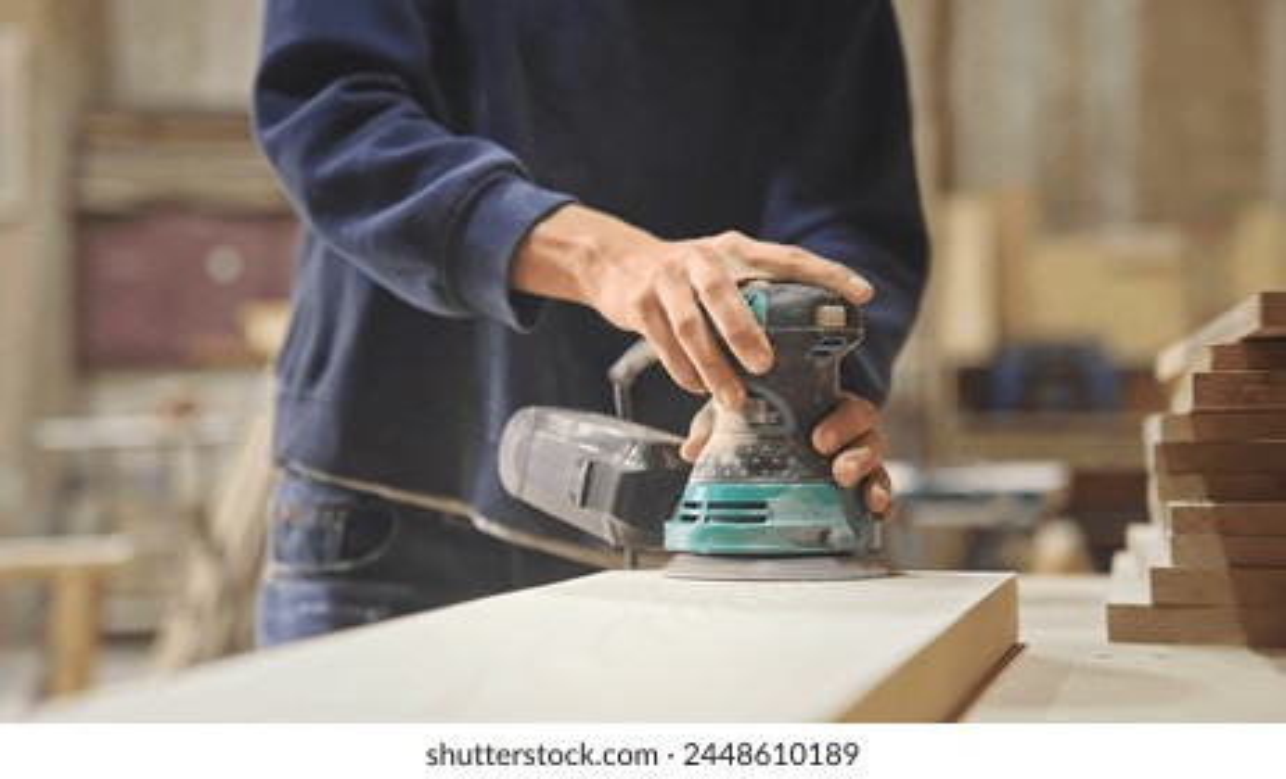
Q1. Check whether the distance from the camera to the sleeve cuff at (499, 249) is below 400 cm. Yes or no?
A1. Yes

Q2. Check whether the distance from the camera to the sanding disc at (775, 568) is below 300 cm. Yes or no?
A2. Yes

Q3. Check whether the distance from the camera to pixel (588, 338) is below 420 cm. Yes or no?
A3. Yes

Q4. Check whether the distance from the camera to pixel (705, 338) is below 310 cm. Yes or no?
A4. Yes

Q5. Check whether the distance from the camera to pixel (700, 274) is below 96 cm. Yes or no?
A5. No

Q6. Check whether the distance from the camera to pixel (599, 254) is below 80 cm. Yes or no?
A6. No

